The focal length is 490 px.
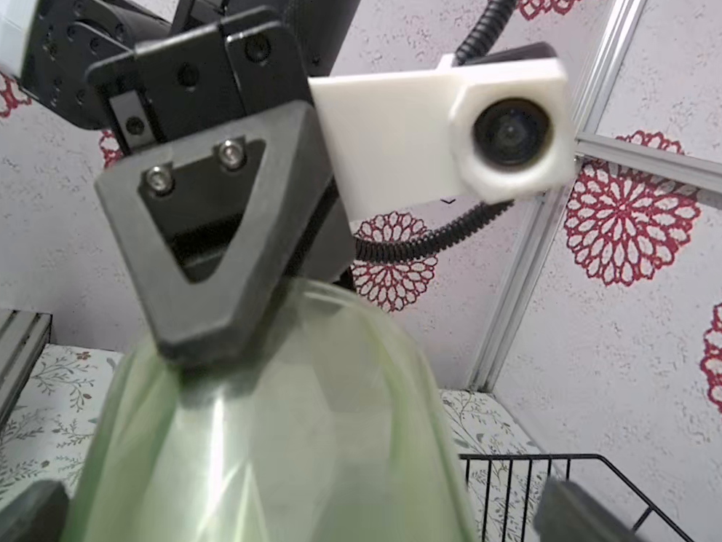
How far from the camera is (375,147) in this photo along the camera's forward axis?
0.157 m

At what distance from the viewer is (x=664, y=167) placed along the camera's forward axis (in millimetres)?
678

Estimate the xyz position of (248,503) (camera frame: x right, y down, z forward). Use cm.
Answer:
(-1.6, 2.9, 6.7)

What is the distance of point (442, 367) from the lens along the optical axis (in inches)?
36.75

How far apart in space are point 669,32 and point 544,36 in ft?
0.525

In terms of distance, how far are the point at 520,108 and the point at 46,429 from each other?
21.68 inches

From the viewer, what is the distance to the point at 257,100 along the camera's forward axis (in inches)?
5.44

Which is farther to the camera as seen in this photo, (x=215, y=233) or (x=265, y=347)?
(x=215, y=233)

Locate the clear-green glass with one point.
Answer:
[257,524]

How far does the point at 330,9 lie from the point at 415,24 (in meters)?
0.537

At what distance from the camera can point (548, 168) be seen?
0.147 metres

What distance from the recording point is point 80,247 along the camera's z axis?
0.647m

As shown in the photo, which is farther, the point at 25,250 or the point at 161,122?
the point at 25,250

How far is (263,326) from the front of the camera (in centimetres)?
9.4

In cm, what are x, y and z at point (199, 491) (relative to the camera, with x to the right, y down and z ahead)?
(-2.3, 2.9, 6.9)

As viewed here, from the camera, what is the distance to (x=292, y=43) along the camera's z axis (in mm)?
134

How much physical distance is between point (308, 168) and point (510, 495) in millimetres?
638

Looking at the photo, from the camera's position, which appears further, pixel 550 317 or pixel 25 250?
pixel 550 317
